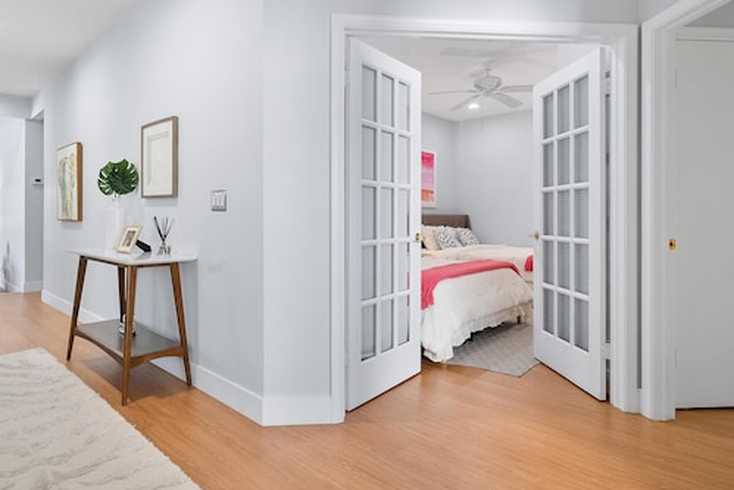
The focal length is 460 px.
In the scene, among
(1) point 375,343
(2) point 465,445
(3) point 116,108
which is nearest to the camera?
(2) point 465,445

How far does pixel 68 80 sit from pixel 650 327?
5.42 meters

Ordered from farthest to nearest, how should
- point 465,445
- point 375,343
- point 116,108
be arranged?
point 116,108 > point 375,343 > point 465,445

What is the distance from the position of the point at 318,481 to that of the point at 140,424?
1.04 m

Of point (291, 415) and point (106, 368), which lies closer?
point (291, 415)

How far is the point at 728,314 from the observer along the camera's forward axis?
256 cm

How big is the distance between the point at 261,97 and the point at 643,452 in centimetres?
241

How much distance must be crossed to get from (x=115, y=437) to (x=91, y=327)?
3.81 feet

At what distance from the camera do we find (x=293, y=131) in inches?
88.4

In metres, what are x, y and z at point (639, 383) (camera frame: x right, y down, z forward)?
(1.46, 0.74, 2.54)

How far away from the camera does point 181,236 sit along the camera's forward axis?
290 cm

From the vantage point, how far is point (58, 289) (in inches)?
192

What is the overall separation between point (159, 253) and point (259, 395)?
1.16 m

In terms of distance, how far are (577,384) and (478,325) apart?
1015mm

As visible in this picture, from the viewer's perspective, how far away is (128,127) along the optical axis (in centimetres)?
342

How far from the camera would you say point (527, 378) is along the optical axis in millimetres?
3033

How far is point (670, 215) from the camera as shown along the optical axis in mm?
2401

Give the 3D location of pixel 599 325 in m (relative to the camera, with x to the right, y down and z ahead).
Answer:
(1.30, 0.45, 2.64)

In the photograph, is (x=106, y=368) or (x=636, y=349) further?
(x=106, y=368)

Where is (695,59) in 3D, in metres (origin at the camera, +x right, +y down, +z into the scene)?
(1.78, -1.01, 2.47)

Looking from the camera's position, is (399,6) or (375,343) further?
(375,343)

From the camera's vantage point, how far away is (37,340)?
373 cm

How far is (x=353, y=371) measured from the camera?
2498 millimetres
